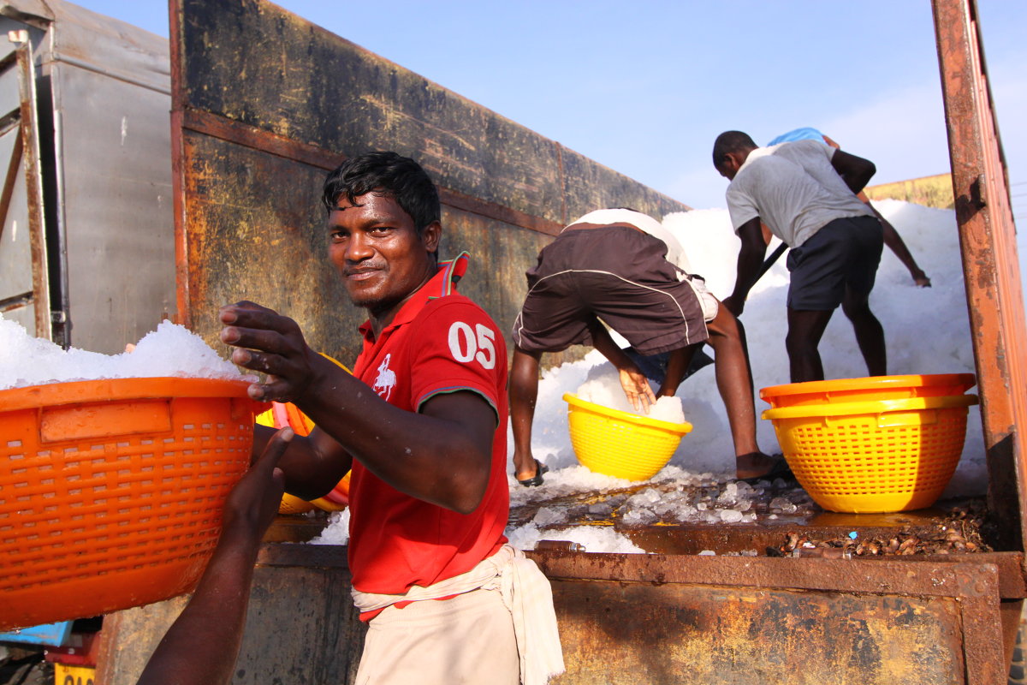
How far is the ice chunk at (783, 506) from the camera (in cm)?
291.8
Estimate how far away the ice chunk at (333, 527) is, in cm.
282.5
